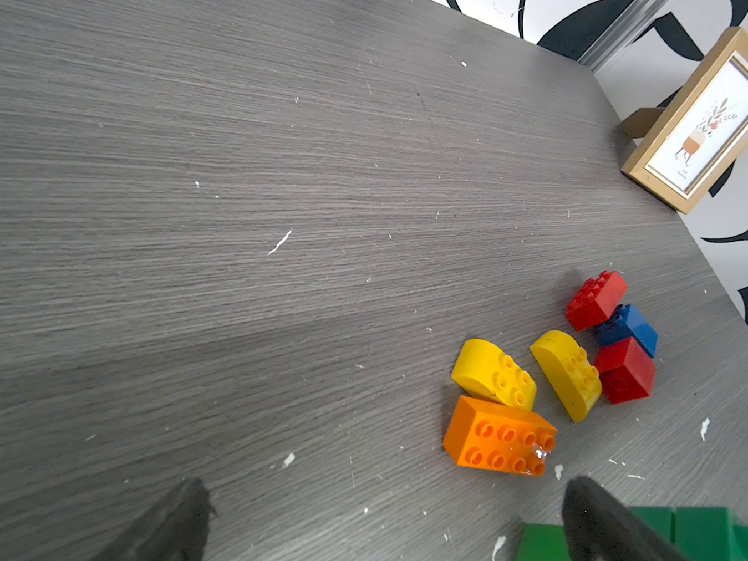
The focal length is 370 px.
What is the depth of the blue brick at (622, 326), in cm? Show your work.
Actual size ≈ 4.8 cm
Endpoints: (604, 322), (657, 334)
Apparent size = √((657 - 604)² + (334 - 322)²) = 54 px
Distance from the camera = focal length × actual size / apparent size = 370 × 4.8 / 54 = 32.9 cm
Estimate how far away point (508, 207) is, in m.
0.369
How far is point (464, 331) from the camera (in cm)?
27.3
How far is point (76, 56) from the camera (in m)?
0.215
